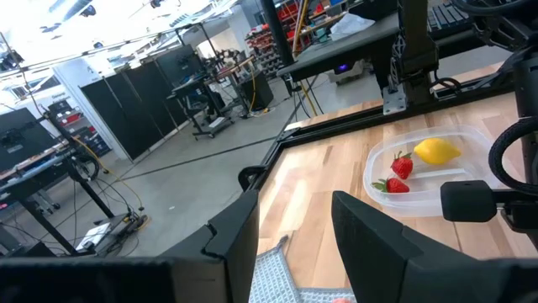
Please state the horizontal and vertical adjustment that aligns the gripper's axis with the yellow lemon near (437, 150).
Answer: right 10.1 inches and down 3.4 inches
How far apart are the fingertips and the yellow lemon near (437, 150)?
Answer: around 16.4 inches
